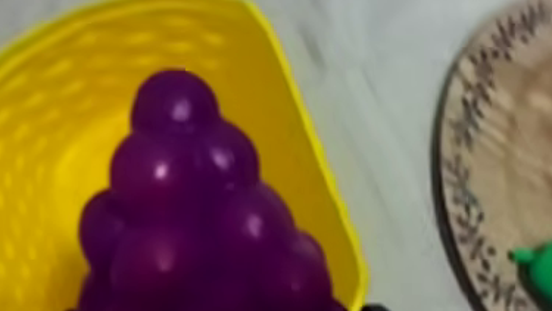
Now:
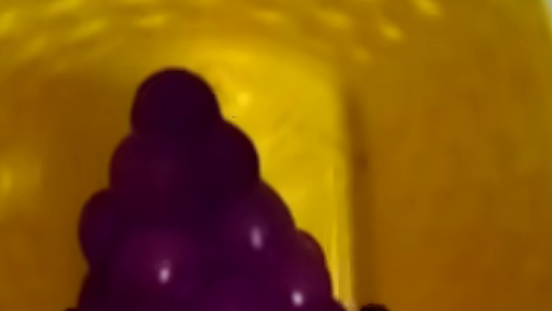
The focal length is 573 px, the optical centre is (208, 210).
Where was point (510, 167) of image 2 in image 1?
[275, 102]
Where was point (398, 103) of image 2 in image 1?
[235, 105]
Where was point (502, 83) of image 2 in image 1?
[257, 61]
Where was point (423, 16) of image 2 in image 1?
[218, 48]
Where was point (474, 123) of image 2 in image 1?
[259, 91]
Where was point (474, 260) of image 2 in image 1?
[287, 165]
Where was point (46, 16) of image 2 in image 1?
[25, 111]
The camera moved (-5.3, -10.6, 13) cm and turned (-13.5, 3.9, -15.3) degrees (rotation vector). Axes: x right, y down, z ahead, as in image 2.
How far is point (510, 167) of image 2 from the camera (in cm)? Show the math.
Match in image 1: (275, 102)
Lens distortion: too large to triangulate
Estimated depth ≈ 15.8 cm
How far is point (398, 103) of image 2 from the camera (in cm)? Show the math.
Match in image 1: (235, 105)
Lens distortion: too large to triangulate
Estimated depth ≈ 21.4 cm
